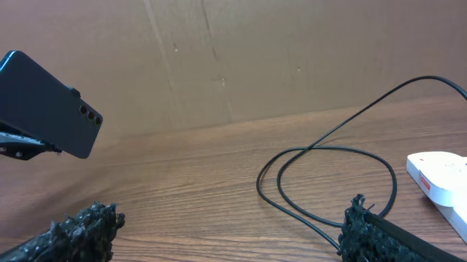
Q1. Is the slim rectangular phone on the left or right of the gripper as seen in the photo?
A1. Left

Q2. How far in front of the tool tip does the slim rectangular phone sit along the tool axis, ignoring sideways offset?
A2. 197 millimeters

